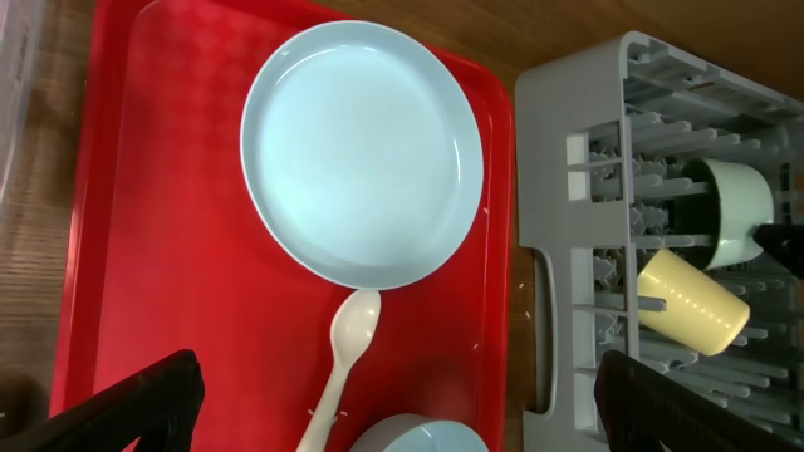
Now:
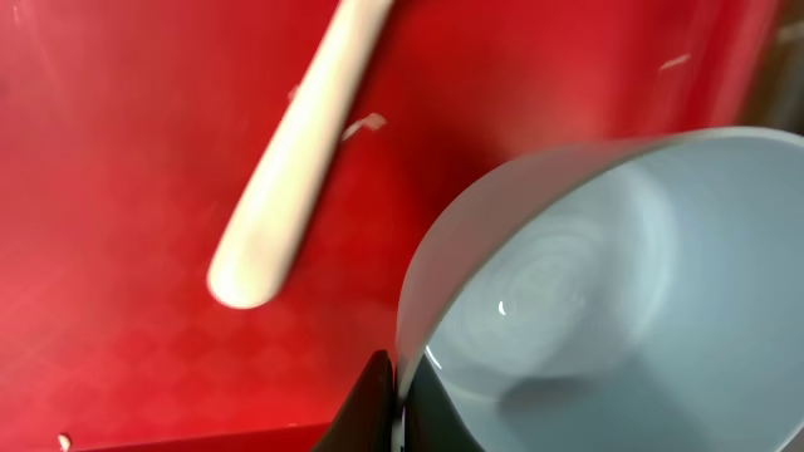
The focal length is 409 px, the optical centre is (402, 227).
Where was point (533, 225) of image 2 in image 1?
out of view
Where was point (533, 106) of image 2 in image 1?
[415, 381]
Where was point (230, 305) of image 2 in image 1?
out of view
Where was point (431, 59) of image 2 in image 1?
[367, 375]
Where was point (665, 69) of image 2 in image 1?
[474, 346]
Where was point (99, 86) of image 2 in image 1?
[229, 427]
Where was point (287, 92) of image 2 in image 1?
[306, 407]
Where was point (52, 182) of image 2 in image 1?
out of view
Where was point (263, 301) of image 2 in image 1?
out of view
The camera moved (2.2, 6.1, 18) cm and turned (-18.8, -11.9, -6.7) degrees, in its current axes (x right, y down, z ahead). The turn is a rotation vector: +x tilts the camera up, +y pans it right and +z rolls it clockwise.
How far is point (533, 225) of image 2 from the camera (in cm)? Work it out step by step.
Same point in image 1: out of view, so can't triangulate
Estimated depth ~ 12.3 cm
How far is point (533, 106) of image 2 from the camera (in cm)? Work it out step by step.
Same point in image 1: (415, 381)
Lens distortion: small
Without the rotation = (415, 381) rotated by (18.8, 11.9, 6.7) degrees = (489, 247)
Disparity in y = 247 - 106 = 141 px
Pixels from centre = 247 - 227 = 20 px
Depth = (focal length * move down - pixels from centre * move ahead) / disparity = (409 * 6.1 - 20 * 18) / 141 = (2494.9 - 360) / 141 = 2134.9 / 141 = 15.1 cm
